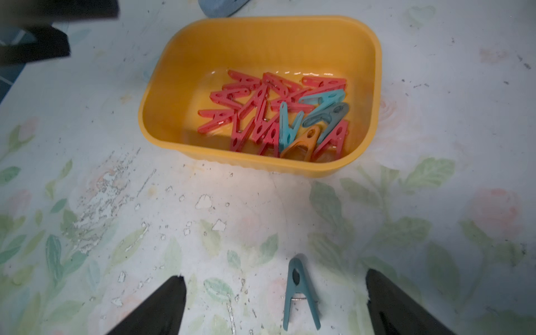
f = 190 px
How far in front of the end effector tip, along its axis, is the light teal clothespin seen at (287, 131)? 16.5 centimeters forward.
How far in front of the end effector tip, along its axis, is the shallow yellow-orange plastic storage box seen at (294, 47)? 22.2 centimeters forward.
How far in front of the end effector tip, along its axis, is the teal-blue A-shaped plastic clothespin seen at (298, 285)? 5.5 centimeters forward.
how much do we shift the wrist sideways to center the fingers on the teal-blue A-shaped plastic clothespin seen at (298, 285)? Around 2.7 centimeters to the right.
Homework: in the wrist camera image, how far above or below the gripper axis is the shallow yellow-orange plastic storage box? Estimate: 11.5 centimeters up.
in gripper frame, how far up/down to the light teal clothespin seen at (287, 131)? You'd move 2.7 centimeters up.
